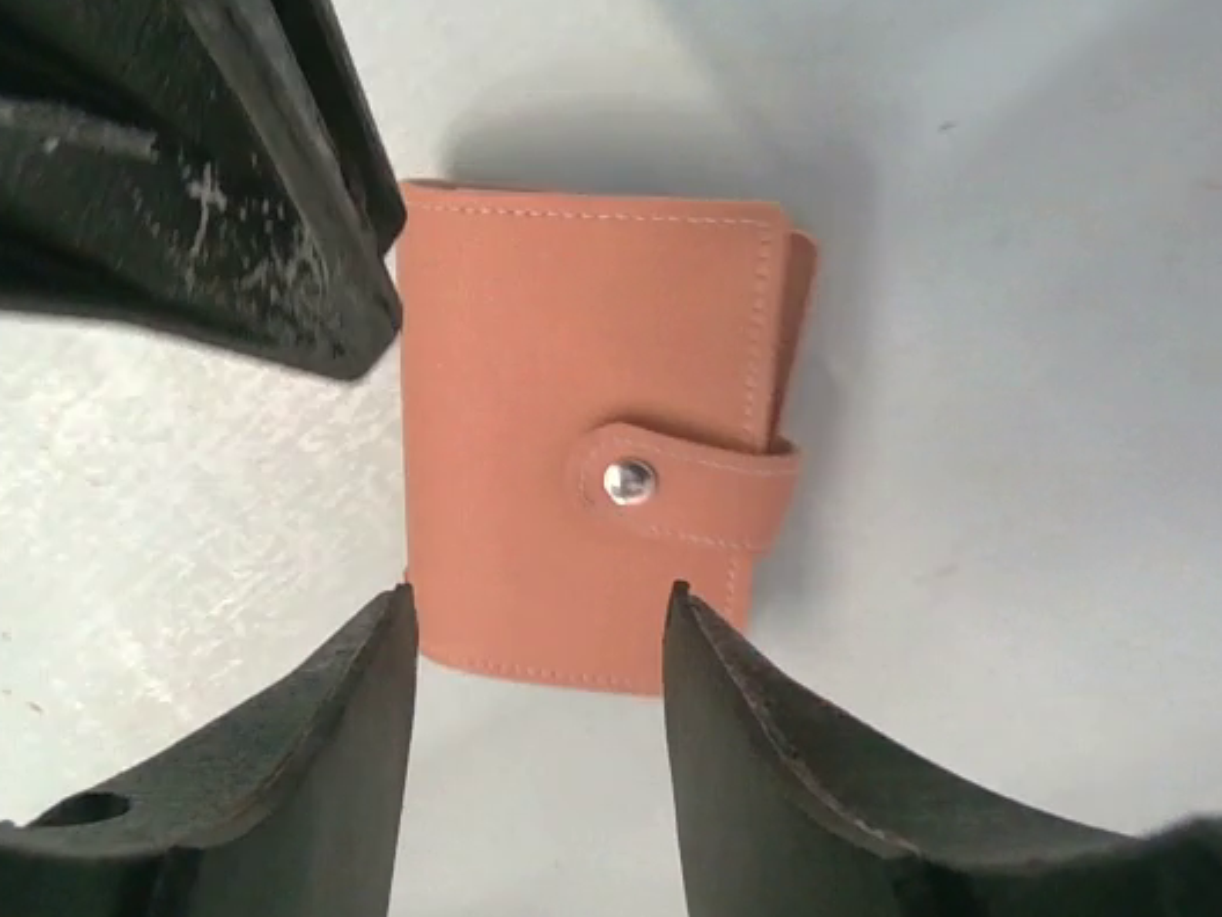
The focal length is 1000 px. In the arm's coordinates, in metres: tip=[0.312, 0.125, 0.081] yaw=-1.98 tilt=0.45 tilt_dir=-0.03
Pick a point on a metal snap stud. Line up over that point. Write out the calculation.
Metal snap stud: at (630, 475)
Where the gripper would land: (582, 472)
Gap right in the image ≈ 0.009 m
Gap up in the image ≈ 0.001 m
Image right, in the arm's axes = (cos(yaw), sin(yaw)) = (cos(-1.98), sin(-1.98)) = (-0.398, -0.917)
Image up, in the arm's axes = (-sin(yaw), cos(yaw)) = (0.917, -0.398)
Move = gap right × image right + gap up × image up = 0.009 × (-0.398, -0.917) + 0.001 × (0.917, -0.398) = (-0.003, -0.009) m
New position = tip + move = (0.312, 0.125) + (-0.003, -0.009) = (0.309, 0.116) m
Distance to move = √((-0.003)² + (-0.009)²) = 0.009 m
Lined up before moving (within 0.02 m)? 0.009 < 0.02, so yes
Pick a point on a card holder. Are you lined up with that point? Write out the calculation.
Card holder: at (602, 311)
Where the gripper would land: (582, 472)
Gap right in the image ≈ 0.003 m
Gap up in the image ≈ 0.032 m
Image right, in the arm's axes = (cos(yaw), sin(yaw)) = (cos(-1.98), sin(-1.98)) = (-0.398, -0.917)
Image up, in the arm's axes = (-sin(yaw), cos(yaw)) = (0.917, -0.398)
Move = gap right × image right + gap up × image up = 0.003 × (-0.398, -0.917) + 0.032 × (0.917, -0.398) = (0.028, -0.015) m
New position = tip + move = (0.312, 0.125) + (0.028, -0.015) = (0.340, 0.110) m
Distance to move = √(0.028² + (-0.015)²) = 0.032 m
Lined up (within 0.02 m)? 0.032 ≥ 0.02, so no
